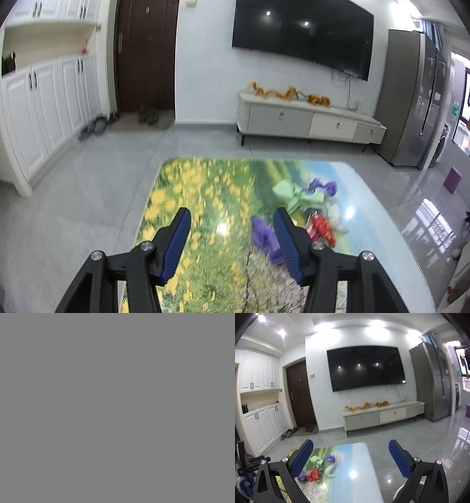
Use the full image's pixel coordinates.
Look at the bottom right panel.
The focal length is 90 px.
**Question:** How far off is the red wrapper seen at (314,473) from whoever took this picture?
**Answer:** About 12.4in.

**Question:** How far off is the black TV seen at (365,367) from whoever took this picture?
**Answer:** About 60.0in.

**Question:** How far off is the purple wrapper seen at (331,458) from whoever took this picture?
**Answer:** About 16.3in.

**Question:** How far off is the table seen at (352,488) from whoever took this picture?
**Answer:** About 10.2in.

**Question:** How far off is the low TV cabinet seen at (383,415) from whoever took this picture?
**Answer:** About 61.4in.

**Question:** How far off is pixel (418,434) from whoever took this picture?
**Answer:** About 45.8in.

